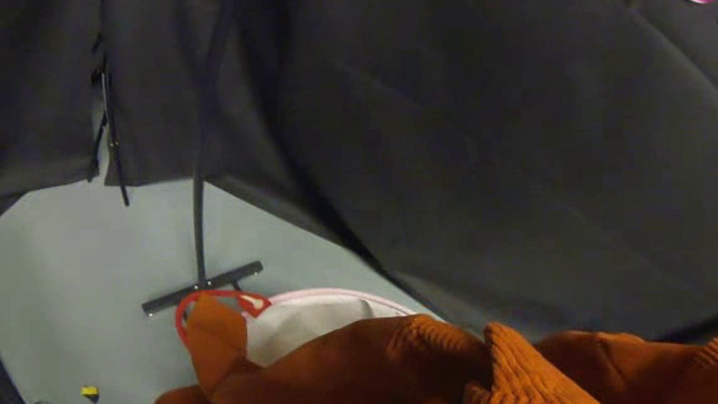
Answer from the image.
[request] I need to know which of the rust-orange ribbed knit garment at <545, 400> and pixel <461, 315> is farther from the camera.
[reply] Pixel <461, 315>
[request] Need depth of pixel <255, 265> from the camera. (Unit: m)
[reply] About 0.916 metres
[request] Find the distance between pixel <589, 170> and the camera. (Unit: m)
[reply] About 0.569 metres
[request] In this image, is pixel <148, 250> over 1.2 metres away from the camera? True or false?
[reply] False
